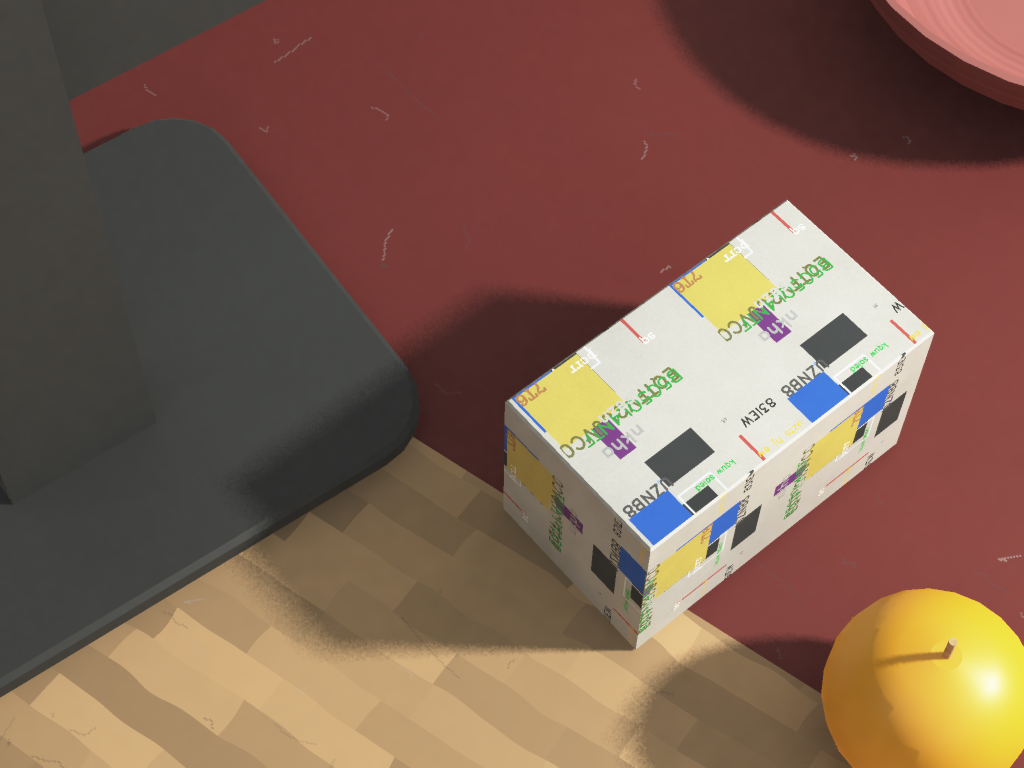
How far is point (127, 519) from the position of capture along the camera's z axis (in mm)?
689

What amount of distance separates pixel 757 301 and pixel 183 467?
200 millimetres

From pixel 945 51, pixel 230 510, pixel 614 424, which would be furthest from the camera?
pixel 945 51

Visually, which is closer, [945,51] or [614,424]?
[614,424]

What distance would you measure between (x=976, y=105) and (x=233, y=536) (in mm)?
330

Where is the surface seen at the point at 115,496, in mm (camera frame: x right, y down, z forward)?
(-132, 37, 694)

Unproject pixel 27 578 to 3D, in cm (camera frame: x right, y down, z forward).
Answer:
(-15.8, 6.3, 67.8)

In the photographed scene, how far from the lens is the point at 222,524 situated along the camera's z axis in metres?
0.689

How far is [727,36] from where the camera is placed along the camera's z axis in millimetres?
811

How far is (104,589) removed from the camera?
0.676 m

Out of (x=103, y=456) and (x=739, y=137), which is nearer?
(x=103, y=456)

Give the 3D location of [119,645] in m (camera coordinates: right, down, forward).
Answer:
(-0.127, 0.085, 0.677)

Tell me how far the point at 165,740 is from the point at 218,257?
17.8 centimetres

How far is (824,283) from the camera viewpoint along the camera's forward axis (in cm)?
66.5

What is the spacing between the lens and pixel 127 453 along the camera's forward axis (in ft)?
2.303

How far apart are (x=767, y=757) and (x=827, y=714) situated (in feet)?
0.110

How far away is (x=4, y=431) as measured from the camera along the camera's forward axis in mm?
657

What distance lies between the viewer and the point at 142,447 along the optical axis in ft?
2.307

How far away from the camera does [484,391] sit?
72.8cm

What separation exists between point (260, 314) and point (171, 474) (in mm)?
69

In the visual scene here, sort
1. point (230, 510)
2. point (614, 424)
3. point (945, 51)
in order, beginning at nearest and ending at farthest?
point (614, 424), point (230, 510), point (945, 51)

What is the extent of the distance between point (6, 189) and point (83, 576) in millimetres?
158

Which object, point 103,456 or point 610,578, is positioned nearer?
point 610,578
